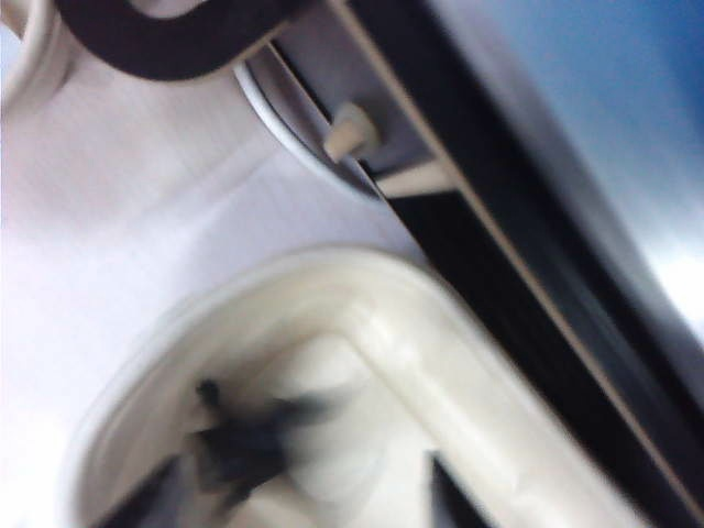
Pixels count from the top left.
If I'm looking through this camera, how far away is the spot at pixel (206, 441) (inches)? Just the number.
6.3
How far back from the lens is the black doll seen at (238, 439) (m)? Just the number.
0.164
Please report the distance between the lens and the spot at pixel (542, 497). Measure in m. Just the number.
0.180
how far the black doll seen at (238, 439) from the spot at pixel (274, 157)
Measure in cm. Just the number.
9.3
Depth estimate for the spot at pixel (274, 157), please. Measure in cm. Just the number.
16.4
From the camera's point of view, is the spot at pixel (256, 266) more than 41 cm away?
No
